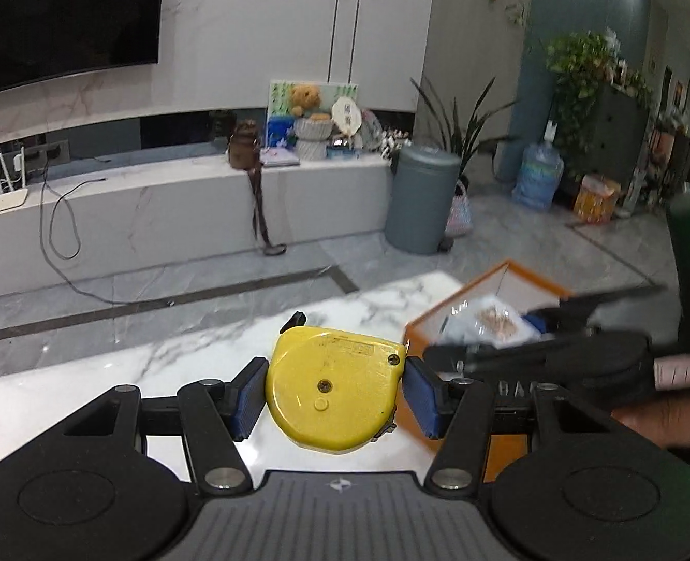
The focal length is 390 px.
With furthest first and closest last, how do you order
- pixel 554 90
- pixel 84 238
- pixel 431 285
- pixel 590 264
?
pixel 554 90, pixel 590 264, pixel 84 238, pixel 431 285

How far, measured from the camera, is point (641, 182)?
275.1cm

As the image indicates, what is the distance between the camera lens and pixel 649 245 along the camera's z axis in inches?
82.03

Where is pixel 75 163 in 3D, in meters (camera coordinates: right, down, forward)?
(-1.012, -0.436, 1.146)

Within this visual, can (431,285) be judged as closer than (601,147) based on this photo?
Yes

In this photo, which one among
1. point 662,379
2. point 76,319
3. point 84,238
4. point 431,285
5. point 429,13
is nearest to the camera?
point 662,379

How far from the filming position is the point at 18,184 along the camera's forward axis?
3.146 feet

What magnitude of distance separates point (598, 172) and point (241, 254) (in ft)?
8.159

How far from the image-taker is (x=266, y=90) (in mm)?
1350

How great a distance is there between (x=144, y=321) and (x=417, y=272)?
95.0 cm

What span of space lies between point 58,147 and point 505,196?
2452 mm

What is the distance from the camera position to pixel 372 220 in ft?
5.270

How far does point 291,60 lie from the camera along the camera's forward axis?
1326mm

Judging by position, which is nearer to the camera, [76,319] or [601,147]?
[76,319]

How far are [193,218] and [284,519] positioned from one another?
4.252 feet

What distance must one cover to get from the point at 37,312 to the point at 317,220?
107.7cm

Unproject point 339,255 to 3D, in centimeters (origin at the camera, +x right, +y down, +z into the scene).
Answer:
(-1.9, -9.3, 144.9)

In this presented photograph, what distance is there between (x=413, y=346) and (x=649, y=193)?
4123 millimetres

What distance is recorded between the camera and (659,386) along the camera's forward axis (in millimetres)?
107

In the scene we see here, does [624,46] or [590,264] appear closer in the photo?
[590,264]

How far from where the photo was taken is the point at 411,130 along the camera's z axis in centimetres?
177.5

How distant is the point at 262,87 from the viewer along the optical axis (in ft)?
4.376

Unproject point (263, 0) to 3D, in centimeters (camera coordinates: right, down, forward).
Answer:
(-29.7, -103.1, 113.1)
